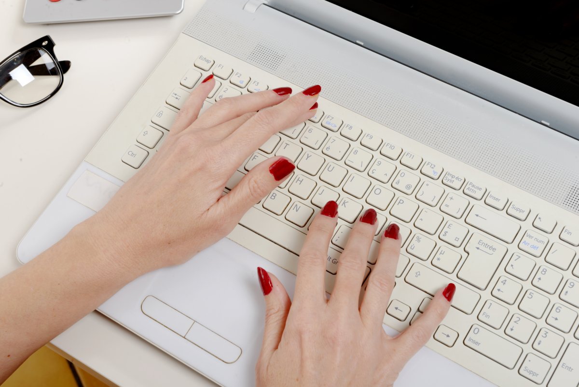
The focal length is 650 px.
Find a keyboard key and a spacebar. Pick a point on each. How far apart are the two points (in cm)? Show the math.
Keyboard key: pixel (440, 282), depth: about 44.6 cm
Spacebar: pixel (274, 230), depth: about 46.7 cm
Gap across the image: about 12.0 cm
Depth gap = 46.7 - 44.6 = 2.1 cm
Distance = sqrt(gap across the image^2 + depth gap^2) = sqrt(12.0^2 + 2.1^2) = 12.2 cm
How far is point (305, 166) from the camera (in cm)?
48.2
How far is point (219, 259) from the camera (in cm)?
46.4
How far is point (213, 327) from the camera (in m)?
0.444
